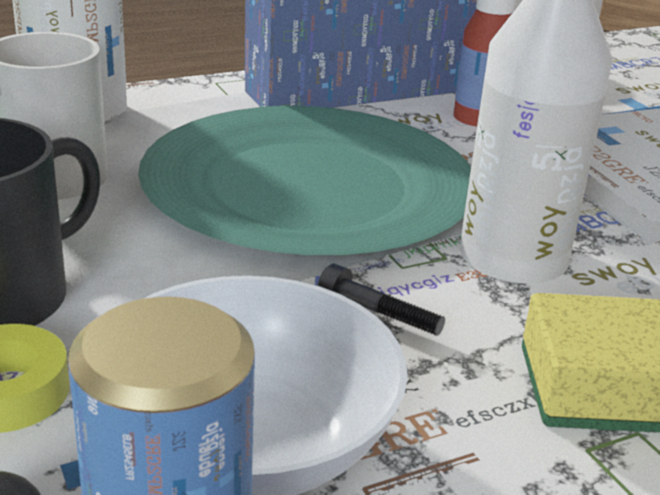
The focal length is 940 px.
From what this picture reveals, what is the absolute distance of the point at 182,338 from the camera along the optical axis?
272 millimetres

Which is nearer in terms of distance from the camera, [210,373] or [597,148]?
[210,373]

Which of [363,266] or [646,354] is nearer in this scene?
[646,354]

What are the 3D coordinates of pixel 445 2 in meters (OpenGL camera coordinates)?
(0.097, 0.204, -0.785)

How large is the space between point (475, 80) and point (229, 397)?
0.542 metres

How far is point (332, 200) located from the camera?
2.082 ft

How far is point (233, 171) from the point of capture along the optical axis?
66.4 cm

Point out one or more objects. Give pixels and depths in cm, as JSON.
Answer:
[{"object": "mug", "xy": [37, 219], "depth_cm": 47.6}, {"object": "bolt", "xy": [379, 300], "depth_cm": 51.2}, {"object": "plate", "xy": [306, 180], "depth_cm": 65.8}]

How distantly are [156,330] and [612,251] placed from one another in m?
0.404

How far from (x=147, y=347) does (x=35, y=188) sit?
229 millimetres

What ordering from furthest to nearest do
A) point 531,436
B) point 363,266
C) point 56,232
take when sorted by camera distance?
point 363,266 → point 56,232 → point 531,436

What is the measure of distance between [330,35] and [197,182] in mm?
194

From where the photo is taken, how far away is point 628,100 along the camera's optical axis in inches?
33.28

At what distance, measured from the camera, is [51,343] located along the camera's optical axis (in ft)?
1.493

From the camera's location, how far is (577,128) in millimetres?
517

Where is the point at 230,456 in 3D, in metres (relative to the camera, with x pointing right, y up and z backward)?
(-0.029, -0.060, -0.272)

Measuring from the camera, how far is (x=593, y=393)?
0.440 meters

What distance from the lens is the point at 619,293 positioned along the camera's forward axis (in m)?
0.561
